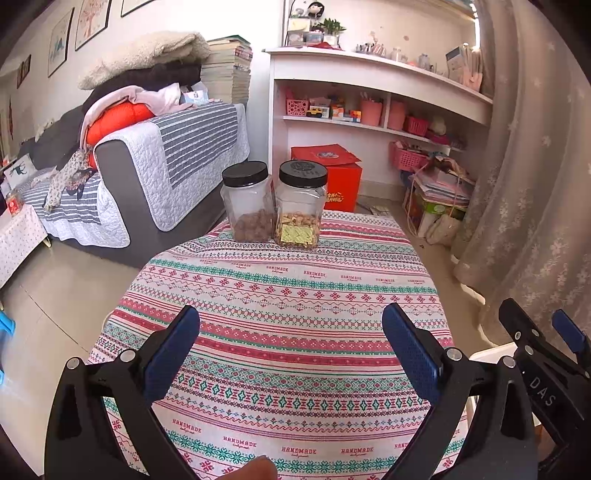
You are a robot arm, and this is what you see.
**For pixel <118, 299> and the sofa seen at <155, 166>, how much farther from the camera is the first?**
By about 128 millimetres.

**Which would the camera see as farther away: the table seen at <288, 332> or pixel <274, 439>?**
The table seen at <288, 332> lies farther out.

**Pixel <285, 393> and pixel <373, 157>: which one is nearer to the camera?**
Pixel <285, 393> is in front.

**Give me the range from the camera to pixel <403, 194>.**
It's 1243 millimetres away.

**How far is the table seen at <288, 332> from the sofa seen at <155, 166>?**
That's roughly 518 millimetres.

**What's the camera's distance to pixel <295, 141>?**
Somewhere near 1176 millimetres.

